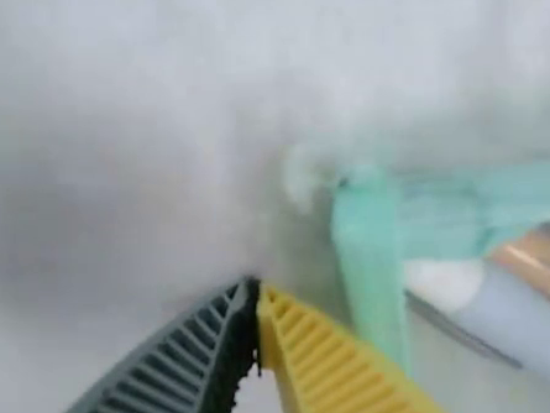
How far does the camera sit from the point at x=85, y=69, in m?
0.117 meters
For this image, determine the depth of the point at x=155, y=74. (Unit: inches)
4.6 inches
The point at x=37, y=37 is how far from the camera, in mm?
114 millimeters
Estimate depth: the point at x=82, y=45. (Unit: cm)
11.5 centimeters
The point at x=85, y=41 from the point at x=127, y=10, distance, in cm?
1.1 centimeters
